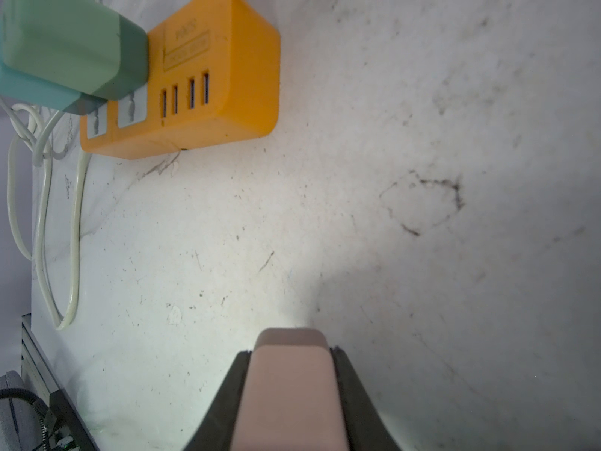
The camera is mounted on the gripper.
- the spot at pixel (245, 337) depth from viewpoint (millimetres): 136
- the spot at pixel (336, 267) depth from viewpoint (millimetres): 107
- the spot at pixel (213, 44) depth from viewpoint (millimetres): 98
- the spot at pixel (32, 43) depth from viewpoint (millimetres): 90
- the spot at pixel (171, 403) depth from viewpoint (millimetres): 177
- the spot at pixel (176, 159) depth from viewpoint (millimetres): 165
